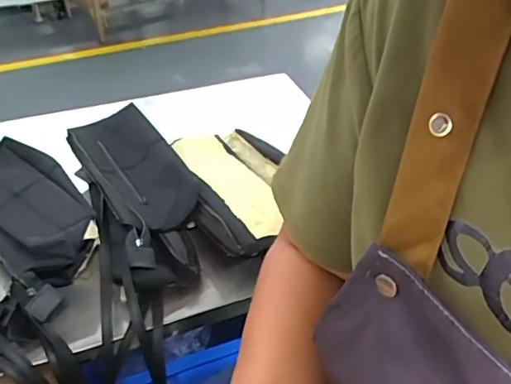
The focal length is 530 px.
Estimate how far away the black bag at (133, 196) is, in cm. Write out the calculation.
Endpoints: (88, 124), (197, 277)
Actual size ≈ 26.0 cm
Size in pixels = √((197 - 88)² + (277 - 124)²) = 188 px
Distance = focal length · actual size / size in pixels = 530 · 26.0 / 188 = 73.3 cm
